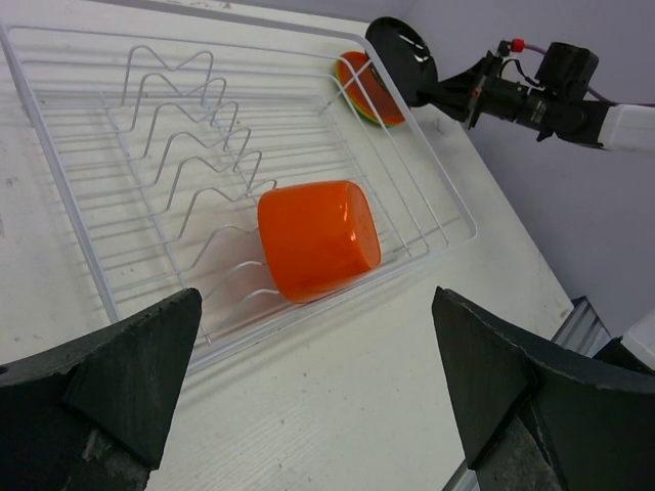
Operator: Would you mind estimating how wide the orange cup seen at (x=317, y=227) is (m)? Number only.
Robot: 0.105
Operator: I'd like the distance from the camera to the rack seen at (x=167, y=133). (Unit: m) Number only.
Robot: 0.433
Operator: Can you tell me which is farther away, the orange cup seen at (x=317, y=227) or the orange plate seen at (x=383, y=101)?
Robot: orange plate
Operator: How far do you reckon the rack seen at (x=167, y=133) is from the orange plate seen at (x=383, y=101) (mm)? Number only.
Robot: 373
